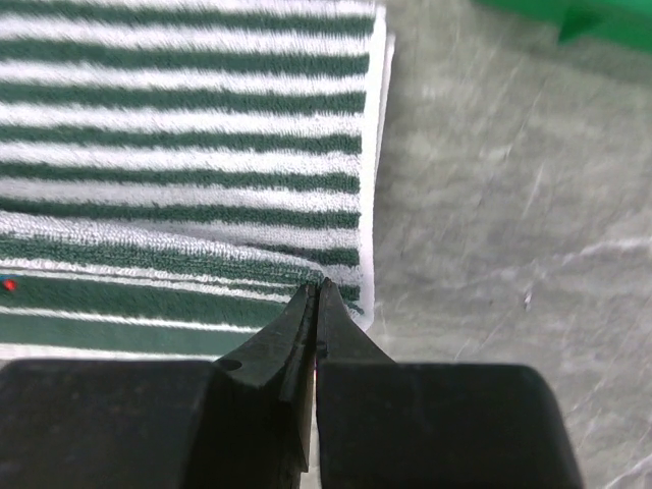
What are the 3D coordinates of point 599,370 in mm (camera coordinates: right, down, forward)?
(160, 77, 239)

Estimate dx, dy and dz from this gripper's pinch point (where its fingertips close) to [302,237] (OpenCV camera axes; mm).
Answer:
(-11, -21, 50)

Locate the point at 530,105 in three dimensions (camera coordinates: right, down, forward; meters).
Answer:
(0.101, -0.070, 0.204)

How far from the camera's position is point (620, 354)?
23.8 cm

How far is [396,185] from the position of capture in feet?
0.68

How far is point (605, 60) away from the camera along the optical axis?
20.3cm

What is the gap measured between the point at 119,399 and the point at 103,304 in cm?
19.2

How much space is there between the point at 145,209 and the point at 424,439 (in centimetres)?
19.3

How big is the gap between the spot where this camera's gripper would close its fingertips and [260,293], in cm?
5.1

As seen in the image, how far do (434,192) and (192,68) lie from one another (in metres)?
0.13

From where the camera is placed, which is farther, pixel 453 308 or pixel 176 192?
pixel 453 308

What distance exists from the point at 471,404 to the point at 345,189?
0.17m

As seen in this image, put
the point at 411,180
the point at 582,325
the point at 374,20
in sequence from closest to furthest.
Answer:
the point at 374,20 < the point at 411,180 < the point at 582,325

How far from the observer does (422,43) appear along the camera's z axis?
194mm

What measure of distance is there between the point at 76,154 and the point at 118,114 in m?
0.03

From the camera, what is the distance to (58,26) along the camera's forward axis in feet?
0.58

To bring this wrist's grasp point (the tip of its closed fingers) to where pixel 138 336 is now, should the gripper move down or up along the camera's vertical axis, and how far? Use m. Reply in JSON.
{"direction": "down", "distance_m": 0.029}

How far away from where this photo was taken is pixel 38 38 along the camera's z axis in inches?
7.00

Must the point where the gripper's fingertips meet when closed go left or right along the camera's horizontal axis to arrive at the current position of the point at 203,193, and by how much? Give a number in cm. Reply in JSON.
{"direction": "left", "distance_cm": 5.8}

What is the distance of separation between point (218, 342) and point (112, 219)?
79 mm

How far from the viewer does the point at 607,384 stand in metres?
0.24

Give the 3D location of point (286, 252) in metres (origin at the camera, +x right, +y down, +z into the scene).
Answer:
(-0.024, 0.005, 0.200)

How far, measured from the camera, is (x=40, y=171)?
0.611ft

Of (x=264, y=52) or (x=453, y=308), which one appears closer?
(x=264, y=52)

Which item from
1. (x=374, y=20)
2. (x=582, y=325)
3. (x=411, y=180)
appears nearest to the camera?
(x=374, y=20)

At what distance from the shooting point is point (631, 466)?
0.26m

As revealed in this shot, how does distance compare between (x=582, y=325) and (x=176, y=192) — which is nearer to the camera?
(x=176, y=192)
